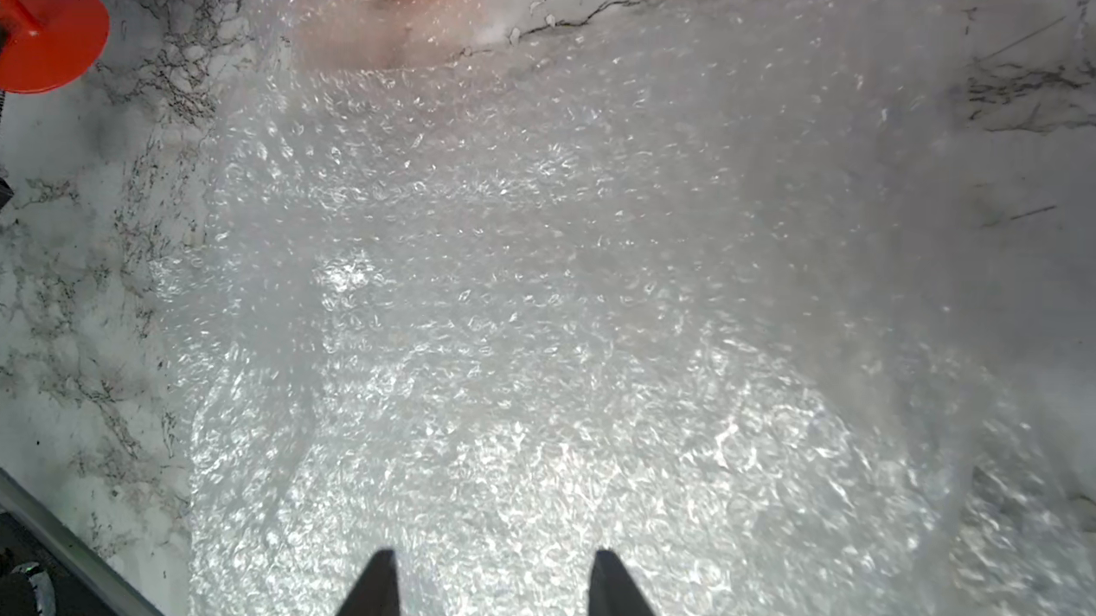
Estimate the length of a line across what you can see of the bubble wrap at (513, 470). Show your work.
Real size ≈ 31.7 cm
Opposite edges: (192, 531), (983, 381)
Size in pixels = √((983 − 192)² + (531 − 381)²) = 805 px
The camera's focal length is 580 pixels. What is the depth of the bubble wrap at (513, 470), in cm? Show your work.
Depth = focal length × real size ÷ size in pixels = 580 × 31.7 ÷ 805 = 22.8 cm
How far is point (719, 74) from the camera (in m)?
0.227
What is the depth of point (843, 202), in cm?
20.1
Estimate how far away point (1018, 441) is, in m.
0.171
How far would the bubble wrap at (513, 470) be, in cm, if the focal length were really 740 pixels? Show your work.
Depth = focal length × real size ÷ size in pixels = 740 × 31.7 ÷ 805 = 29.1 cm
